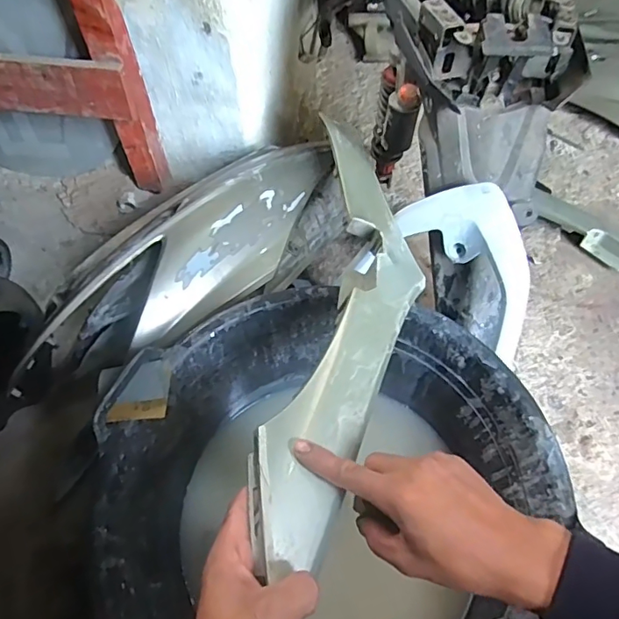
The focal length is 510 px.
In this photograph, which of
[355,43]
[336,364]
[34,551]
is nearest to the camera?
[336,364]

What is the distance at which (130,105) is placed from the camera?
0.83 meters

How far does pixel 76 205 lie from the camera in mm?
1022

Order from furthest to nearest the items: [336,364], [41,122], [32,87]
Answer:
1. [41,122]
2. [32,87]
3. [336,364]

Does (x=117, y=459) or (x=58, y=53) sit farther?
(x=58, y=53)

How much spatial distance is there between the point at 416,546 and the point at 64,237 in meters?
0.91

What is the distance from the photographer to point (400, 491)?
33.7 cm

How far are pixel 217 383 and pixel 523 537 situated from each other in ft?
1.30

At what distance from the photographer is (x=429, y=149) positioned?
72.4 centimetres

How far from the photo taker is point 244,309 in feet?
1.96

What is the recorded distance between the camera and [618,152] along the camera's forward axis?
3.697 ft

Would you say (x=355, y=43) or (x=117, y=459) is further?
(x=355, y=43)

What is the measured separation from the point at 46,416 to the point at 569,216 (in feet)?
3.21

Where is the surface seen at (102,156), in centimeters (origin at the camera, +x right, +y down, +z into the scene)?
(-40.6, -29.9, 100.5)

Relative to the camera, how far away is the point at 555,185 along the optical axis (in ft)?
3.55

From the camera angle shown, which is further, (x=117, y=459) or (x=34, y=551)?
(x=34, y=551)

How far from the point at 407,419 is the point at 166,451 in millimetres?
315

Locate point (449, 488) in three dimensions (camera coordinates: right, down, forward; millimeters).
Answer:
(92, 118, 338)

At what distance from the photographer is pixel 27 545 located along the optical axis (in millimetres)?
688

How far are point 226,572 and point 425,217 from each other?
0.55 m

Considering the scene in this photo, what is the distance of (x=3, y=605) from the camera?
0.65 metres

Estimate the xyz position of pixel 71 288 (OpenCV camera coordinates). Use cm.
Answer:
(-32.6, -2.8, 70.2)

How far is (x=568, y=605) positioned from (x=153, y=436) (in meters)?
0.41
